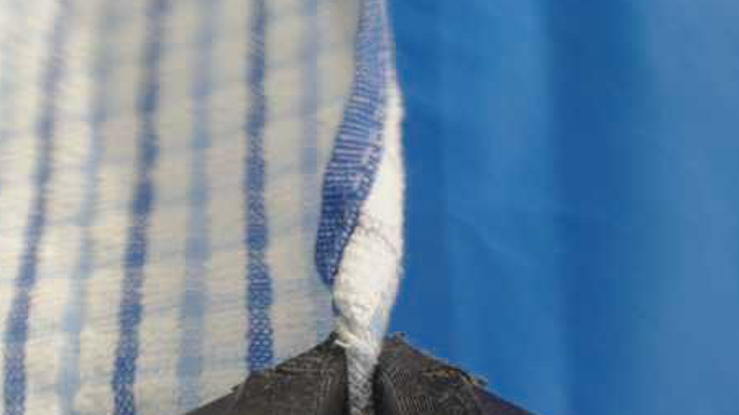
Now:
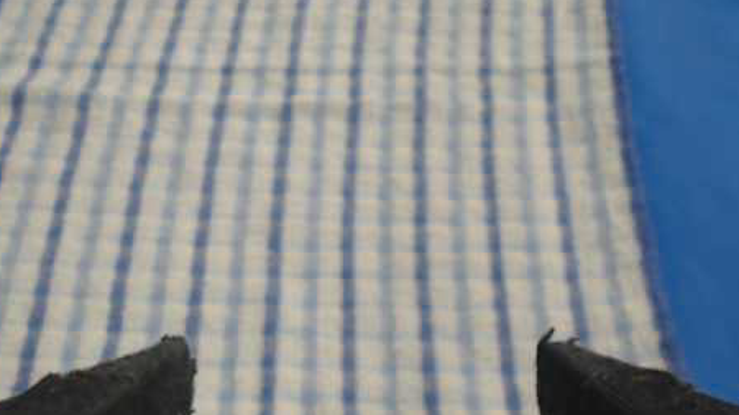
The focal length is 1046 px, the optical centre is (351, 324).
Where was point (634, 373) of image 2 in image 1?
on the gripper
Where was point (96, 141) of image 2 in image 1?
out of view
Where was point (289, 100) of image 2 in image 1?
out of view
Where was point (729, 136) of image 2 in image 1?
out of view
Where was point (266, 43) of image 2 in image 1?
out of view
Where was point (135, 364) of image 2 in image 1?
on the gripper
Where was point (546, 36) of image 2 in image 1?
out of view
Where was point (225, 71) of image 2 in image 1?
out of view
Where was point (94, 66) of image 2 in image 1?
out of view
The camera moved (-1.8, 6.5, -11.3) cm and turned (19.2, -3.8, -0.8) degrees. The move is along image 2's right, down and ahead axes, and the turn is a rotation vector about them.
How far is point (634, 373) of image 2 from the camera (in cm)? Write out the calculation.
In image 1: it moves with the camera, so can't triangulate
Estimated depth ~ 13.8 cm
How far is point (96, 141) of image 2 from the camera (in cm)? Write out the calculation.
In image 1: out of view, so can't triangulate
Estimated depth ~ 39.8 cm
